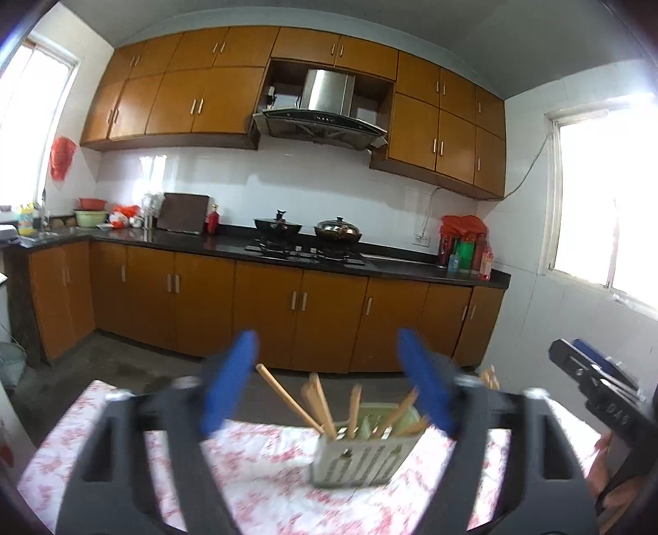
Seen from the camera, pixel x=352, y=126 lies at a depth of 1391 mm.
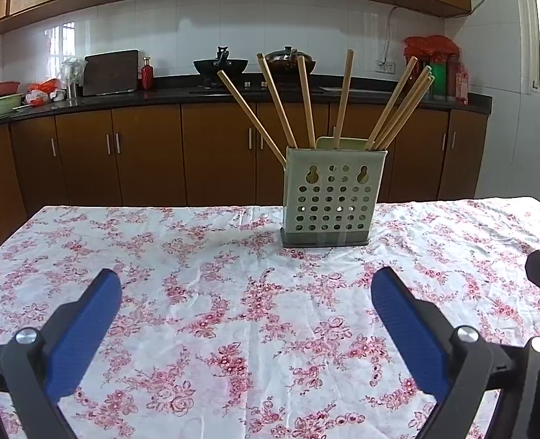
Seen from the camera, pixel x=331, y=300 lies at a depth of 326 mm.
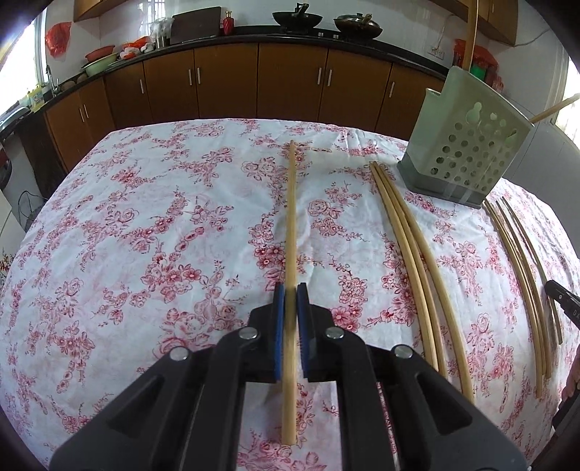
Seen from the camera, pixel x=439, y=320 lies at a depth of 121 mm.
